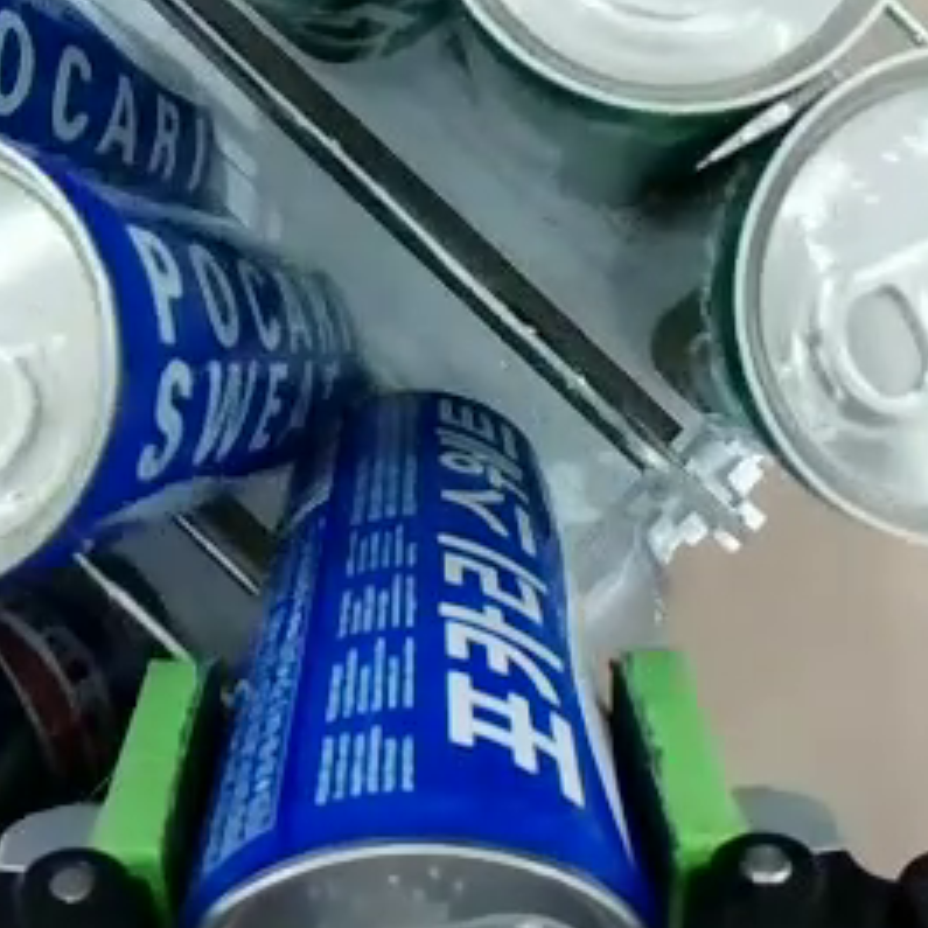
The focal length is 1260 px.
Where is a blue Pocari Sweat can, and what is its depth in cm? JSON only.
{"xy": [418, 702], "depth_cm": 11.9}
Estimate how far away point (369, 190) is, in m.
0.264
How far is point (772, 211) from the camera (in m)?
0.122
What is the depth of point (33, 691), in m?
0.175
